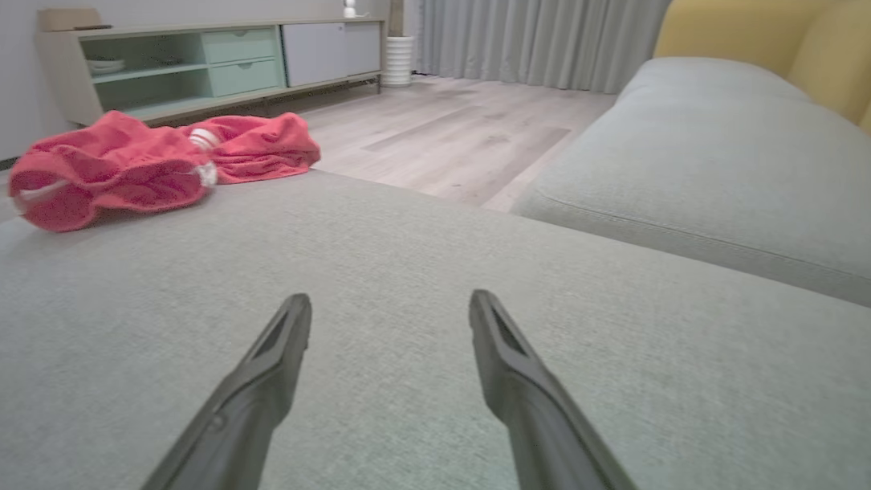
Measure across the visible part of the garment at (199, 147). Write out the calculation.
Physical span ≈ 30.7 cm
Endpoints: (8, 188), (305, 125)
Span in the image = sqrt((305 - 8)^2 + (188 - 125)^2) = 304 px
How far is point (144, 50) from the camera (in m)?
1.843
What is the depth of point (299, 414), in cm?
18.6
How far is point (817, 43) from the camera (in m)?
1.503
